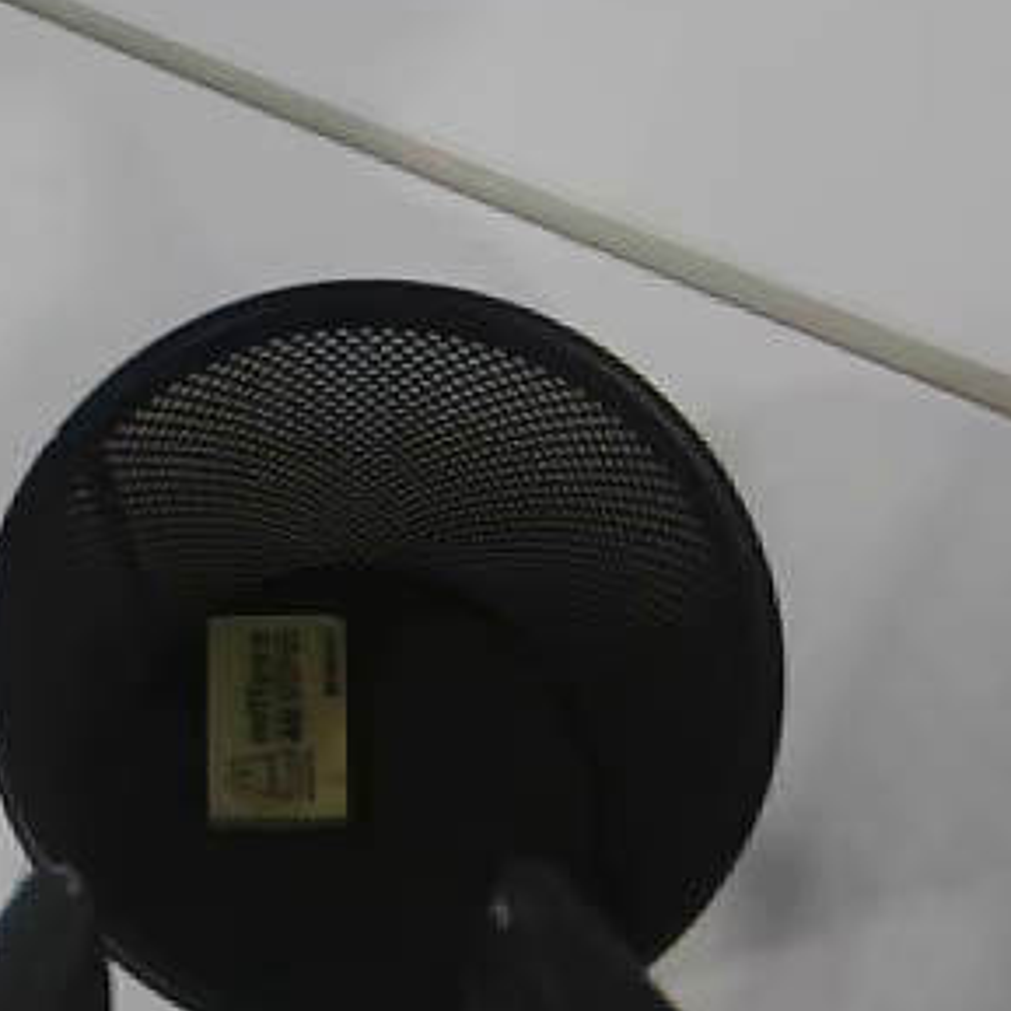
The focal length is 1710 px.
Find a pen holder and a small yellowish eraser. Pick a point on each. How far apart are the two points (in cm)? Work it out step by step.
Pen holder: at (484, 785), depth ≈ 26.9 cm
Small yellowish eraser: at (281, 718), depth ≈ 26.3 cm
Gap in the image plane ≈ 3.4 cm
Depth gap = 26.9 - 26.3 = 0.6 cm
Straight-line distance = √(gap in the image plane² + depth gap²) = √(3.4² + 0.6²) = 3.5 cm
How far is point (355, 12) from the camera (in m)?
0.321
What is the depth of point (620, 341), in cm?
29.7
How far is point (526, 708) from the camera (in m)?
0.273
